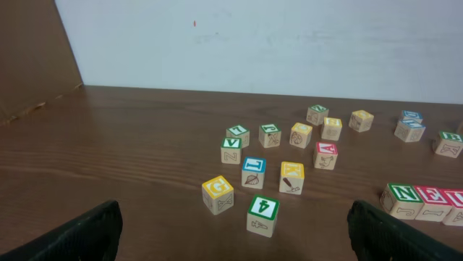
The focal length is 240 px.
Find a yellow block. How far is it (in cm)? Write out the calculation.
Position in the image: (218, 195)
Endpoints: (210, 179), (225, 209)
Size in the image = √((225 − 210)² + (209 − 179)²) = 34 px
Real size ≈ 4.2 cm
Distance = focal length × real size / size in the image = 240 × 4.2 / 34 = 29.6 cm
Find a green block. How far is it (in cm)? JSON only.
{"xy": [262, 214], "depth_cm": 25.6}
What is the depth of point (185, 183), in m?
0.340
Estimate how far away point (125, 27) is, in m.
0.583
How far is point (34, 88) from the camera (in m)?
0.547
